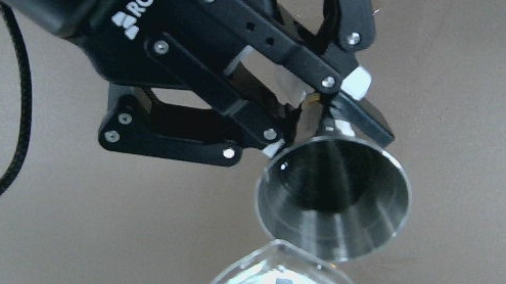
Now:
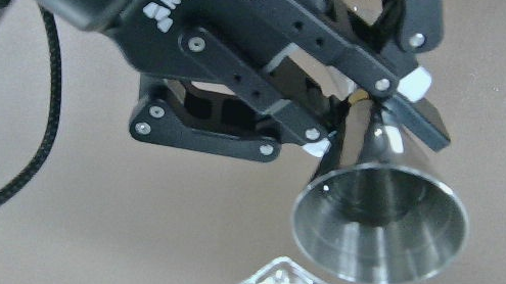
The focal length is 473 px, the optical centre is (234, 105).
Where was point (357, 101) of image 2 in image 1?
[308, 104]
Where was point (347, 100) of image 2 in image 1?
[300, 107]
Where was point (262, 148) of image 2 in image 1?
[224, 152]
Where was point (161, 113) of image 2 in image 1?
[128, 120]
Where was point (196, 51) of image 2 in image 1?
[161, 54]
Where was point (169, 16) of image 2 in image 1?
[135, 24]
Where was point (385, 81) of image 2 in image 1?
[331, 78]
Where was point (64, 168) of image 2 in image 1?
[25, 220]
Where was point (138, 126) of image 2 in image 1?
[107, 134]
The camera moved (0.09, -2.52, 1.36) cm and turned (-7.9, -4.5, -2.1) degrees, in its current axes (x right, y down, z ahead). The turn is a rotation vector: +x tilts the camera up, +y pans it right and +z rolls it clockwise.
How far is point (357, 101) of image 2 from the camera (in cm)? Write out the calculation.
Same point in image 1: (308, 104)
Lens distortion: small
Corrected for the turn = (308, 104) rotated by (7.9, 4.5, 2.1) degrees = (349, 41)
Disparity in y = 41 − 101 = -60 px
Pixels from centre = 41 − 105 = -64 px
Depth = (focal length × move down − pixels from centre × move ahead) ÷ disparity = (473 × (-2.52) − (-64) × 1.36) ÷ (-60) = (-1191.96 − (-87.04)) ÷ (-60) = -1104.92 ÷ (-60) = 18.4 cm
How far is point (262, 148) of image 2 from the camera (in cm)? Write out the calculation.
Same point in image 1: (224, 152)
Lens distortion: small
Corrected for the turn = (224, 152) rotated by (7.9, 4.5, 2.1) degrees = (261, 87)
Disparity in y = 87 − 148 = -61 px
Pixels from centre = 87 − 105 = -18 px
Depth = (focal length × move down − pixels from centre × move ahead) ÷ disparity = (473 × (-2.52) − (-18) × 1.36) ÷ (-61) = (-1191.96 − (-24.48)) ÷ (-61) = -1167.48 ÷ (-61) = 19.1 cm
